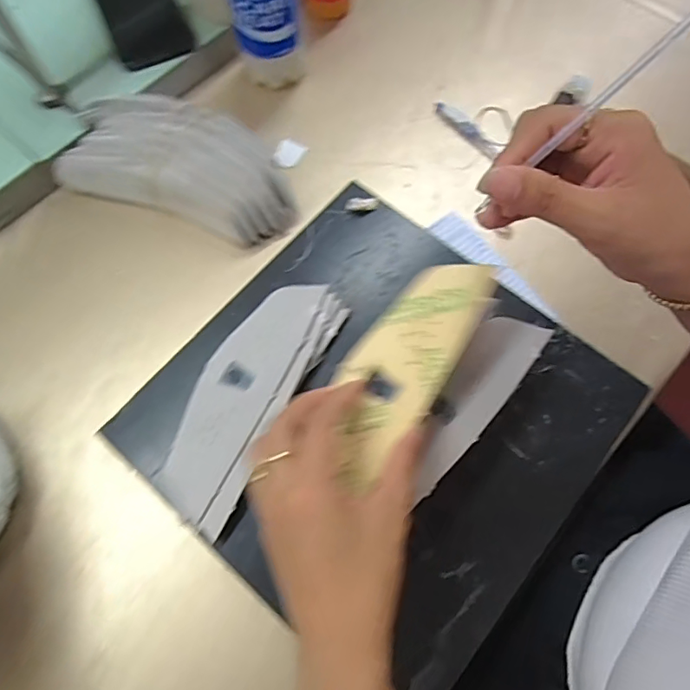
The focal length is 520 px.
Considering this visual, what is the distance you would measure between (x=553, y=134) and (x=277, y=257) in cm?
26.9

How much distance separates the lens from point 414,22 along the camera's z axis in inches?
21.63

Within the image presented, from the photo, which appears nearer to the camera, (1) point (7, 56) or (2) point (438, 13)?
(1) point (7, 56)

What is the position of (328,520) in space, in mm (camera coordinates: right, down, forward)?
(-8, 83, 251)

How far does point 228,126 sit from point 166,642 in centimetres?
41.5

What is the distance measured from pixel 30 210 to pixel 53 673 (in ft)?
1.247

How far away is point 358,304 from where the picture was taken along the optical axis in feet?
1.387

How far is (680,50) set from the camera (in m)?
0.539

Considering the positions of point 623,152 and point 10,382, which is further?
point 10,382

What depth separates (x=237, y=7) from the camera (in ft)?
1.477

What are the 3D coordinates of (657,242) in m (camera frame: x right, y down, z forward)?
(0.146, -0.048, 0.240)

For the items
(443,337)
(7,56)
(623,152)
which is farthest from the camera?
(7,56)

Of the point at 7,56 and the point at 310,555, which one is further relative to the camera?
the point at 7,56

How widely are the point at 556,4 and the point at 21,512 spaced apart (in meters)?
0.715

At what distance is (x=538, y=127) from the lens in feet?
0.800

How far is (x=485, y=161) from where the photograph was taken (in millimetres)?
498

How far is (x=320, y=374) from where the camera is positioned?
1.337 feet

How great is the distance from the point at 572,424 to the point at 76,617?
0.390 m

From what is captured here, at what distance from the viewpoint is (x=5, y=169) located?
475 mm

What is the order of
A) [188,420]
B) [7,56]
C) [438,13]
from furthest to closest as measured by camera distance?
[438,13] → [7,56] → [188,420]

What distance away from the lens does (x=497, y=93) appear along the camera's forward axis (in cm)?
52.7

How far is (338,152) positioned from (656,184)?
1.095 feet

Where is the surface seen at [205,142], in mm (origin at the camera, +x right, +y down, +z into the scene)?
(-119, -174, 446)
